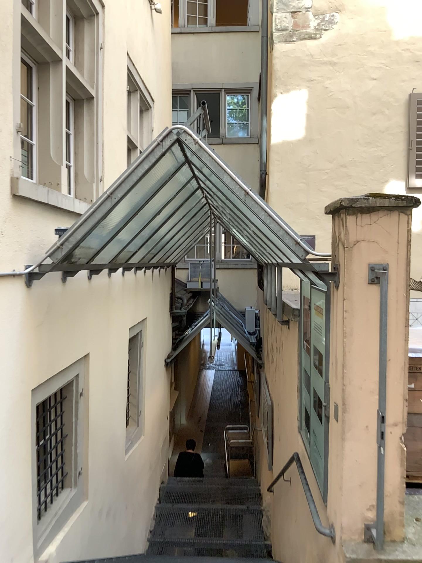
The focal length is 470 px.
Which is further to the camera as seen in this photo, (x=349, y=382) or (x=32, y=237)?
(x=32, y=237)

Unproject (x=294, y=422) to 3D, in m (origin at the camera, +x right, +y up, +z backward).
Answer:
(0.75, -1.29, -4.28)

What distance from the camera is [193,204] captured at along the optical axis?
4395mm

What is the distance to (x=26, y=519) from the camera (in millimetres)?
2883

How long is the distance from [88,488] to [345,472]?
2.70 metres

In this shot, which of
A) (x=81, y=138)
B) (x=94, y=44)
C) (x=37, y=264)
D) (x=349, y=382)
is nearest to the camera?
(x=349, y=382)

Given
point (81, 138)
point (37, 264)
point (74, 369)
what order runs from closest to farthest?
point (37, 264) < point (74, 369) < point (81, 138)

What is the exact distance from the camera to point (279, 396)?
195 inches

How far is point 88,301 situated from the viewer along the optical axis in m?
4.09

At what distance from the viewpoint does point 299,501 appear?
3977 millimetres

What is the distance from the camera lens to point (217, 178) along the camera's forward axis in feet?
9.61

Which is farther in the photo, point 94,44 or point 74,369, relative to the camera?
point 94,44

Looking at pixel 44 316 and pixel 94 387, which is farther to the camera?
pixel 94 387

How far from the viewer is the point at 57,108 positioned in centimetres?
368

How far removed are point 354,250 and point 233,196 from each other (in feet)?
2.90

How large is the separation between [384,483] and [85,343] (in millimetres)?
2604

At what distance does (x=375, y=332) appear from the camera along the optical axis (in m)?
2.43

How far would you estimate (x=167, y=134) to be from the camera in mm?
2801

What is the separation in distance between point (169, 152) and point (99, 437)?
3.05 m

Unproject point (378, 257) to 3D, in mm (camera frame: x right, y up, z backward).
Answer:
(845, 115, -2406)

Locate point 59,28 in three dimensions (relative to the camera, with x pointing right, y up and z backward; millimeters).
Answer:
(-1192, 1962, -3695)

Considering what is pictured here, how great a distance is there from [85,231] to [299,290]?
7.17ft

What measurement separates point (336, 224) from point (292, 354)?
7.58 ft
